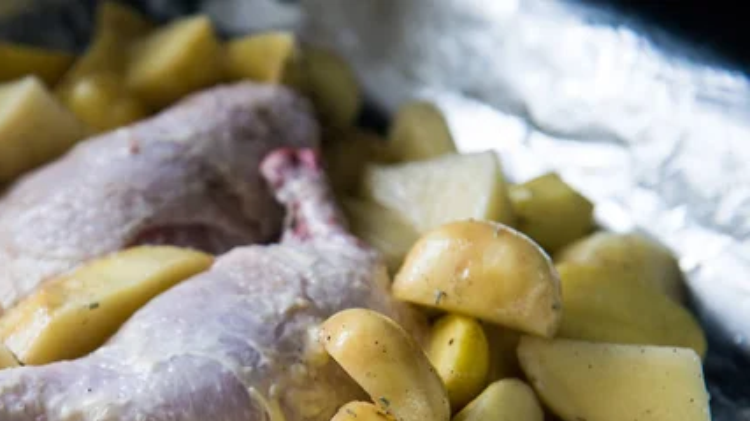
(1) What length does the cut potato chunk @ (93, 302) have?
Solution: approximately 6.0 centimetres
